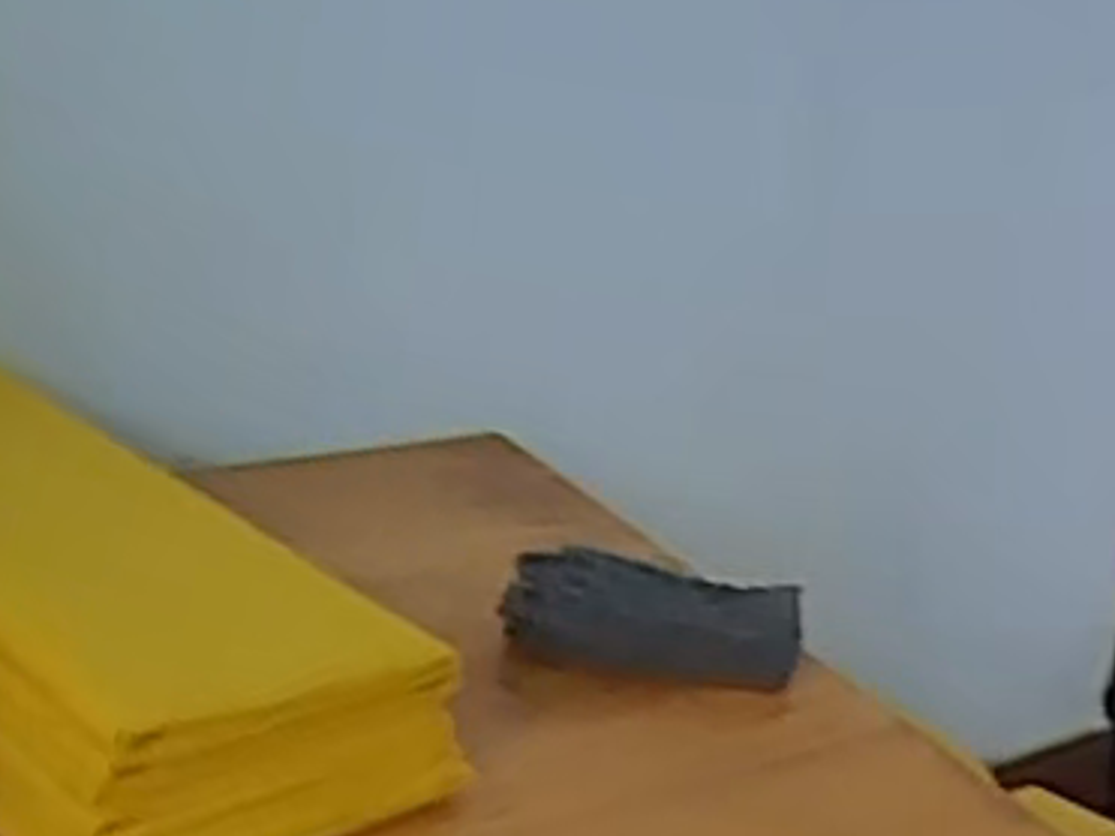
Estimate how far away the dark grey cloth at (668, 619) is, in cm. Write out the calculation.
Edges: (502, 594), (803, 644)
True size ≈ 11.5 cm
Size in pixels = √((803 - 502)² + (644 - 594)²) = 305 px
Focal length ≈ 1820 px
Distance = focal length · true size / size in pixels = 1820 · 11.5 / 305 = 68.6 cm
